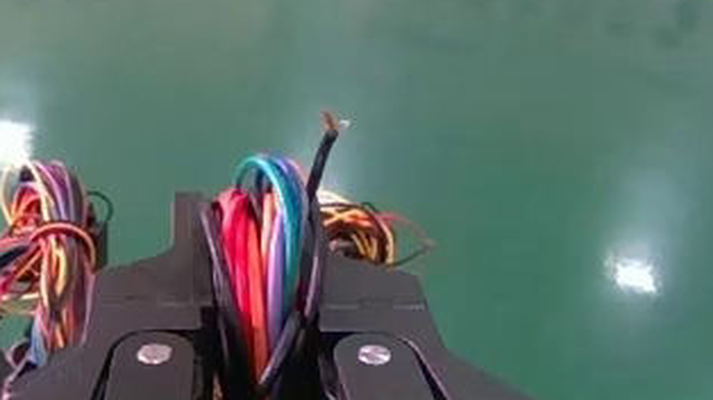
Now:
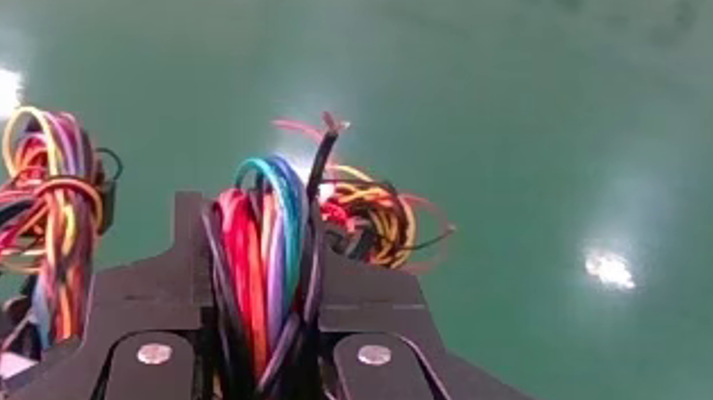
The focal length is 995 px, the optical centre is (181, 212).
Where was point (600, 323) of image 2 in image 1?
[623, 328]
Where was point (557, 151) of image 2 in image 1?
[566, 160]
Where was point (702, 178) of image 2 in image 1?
out of view
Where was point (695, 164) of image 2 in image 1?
[706, 163]
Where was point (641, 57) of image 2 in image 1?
[643, 61]
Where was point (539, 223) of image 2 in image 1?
[553, 233]
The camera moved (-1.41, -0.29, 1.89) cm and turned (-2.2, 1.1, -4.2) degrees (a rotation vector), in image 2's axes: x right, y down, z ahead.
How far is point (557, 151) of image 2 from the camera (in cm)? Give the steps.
In image 1: (566, 160)
Lens distortion: small
Corrected for the turn = (566, 160) rotated by (2.2, -1.1, 4.2) degrees = (549, 150)
Parallax in x = 549 - 557 = -8 px, too small to triangulate
Depth ~ 248.2 cm
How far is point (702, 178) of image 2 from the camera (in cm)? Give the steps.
In image 1: out of view, so can't triangulate
Depth ~ 249.2 cm
